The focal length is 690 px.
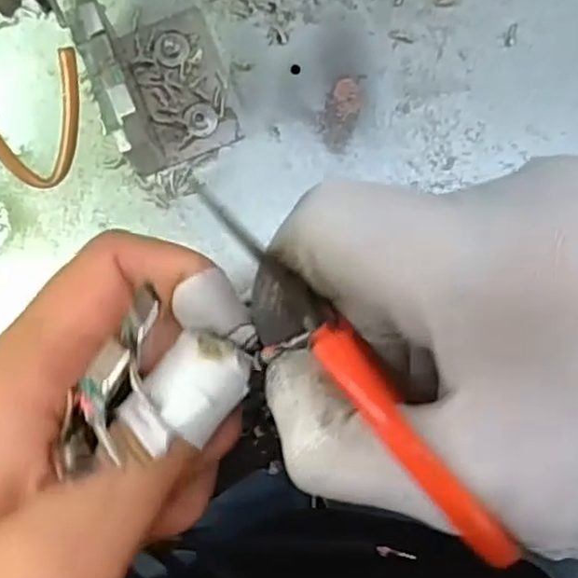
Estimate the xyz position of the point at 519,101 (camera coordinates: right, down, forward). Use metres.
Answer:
(0.085, -0.069, 0.258)

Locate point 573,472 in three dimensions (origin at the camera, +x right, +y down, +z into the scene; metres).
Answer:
(0.054, 0.035, 0.130)

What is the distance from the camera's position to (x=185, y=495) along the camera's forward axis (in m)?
0.175

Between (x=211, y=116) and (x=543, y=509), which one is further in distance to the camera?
(x=211, y=116)

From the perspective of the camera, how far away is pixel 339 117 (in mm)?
256

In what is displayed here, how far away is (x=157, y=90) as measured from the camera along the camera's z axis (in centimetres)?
25.3

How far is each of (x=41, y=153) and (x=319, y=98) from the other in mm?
104

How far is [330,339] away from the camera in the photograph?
0.466 feet

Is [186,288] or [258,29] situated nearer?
[186,288]

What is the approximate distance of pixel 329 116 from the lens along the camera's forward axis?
25.6cm

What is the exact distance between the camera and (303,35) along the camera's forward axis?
25.8cm

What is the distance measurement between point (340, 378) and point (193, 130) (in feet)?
0.466

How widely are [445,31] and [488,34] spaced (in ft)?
0.052

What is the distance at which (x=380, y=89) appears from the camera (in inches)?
10.13

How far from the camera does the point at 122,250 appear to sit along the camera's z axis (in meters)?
0.165

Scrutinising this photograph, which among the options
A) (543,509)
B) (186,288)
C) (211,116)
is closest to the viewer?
(543,509)

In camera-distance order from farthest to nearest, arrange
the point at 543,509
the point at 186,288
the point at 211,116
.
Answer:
the point at 211,116
the point at 186,288
the point at 543,509

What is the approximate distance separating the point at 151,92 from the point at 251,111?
3.6cm

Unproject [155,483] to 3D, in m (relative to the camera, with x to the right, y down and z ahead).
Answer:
(-0.030, 0.043, 0.149)

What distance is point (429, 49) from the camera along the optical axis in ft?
0.847

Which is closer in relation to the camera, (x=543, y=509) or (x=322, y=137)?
(x=543, y=509)

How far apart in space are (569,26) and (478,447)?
0.619ft

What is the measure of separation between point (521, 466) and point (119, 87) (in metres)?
0.157
